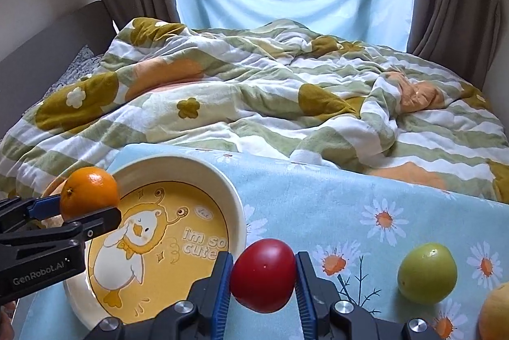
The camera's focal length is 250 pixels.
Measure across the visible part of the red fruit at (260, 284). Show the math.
True size ≈ 3.4 cm
Endpoints: (252, 310), (276, 240)
Size in pixels = √((276 − 252)² + (310 − 240)²) = 74 px
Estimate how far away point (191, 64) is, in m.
0.71
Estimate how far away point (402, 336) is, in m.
0.06
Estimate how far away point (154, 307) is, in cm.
19.6
